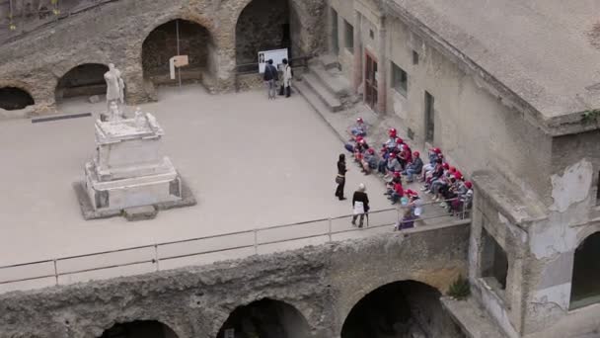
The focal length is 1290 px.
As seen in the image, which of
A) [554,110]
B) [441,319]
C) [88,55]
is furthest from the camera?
[88,55]

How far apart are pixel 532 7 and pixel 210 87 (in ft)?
45.2

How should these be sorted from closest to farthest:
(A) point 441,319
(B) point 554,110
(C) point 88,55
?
(B) point 554,110 → (A) point 441,319 → (C) point 88,55

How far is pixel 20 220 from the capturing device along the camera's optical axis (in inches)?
1375

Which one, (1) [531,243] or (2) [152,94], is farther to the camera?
(2) [152,94]

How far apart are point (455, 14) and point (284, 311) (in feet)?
31.0

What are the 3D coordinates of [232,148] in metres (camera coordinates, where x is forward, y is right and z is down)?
(39.47, -2.07, -0.62)

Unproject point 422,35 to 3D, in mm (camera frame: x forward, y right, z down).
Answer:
(35625, 3393, -3693)

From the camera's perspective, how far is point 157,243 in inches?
1291

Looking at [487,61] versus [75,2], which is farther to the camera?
[75,2]

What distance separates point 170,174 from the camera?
117ft

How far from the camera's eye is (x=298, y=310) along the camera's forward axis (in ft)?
110

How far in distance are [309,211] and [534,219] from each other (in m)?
7.00

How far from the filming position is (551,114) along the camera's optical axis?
96.6 feet

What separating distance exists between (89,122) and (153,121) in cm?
652

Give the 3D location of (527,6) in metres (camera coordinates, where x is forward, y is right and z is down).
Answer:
(34.06, 6.01, -4.29)

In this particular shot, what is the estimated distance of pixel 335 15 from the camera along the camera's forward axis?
4372 centimetres

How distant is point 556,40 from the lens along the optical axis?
3216 centimetres

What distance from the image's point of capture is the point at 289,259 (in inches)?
1286

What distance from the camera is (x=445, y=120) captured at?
3578 cm

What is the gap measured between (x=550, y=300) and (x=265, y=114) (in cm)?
1366

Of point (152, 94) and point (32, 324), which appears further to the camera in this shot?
point (152, 94)

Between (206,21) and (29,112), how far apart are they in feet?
21.5
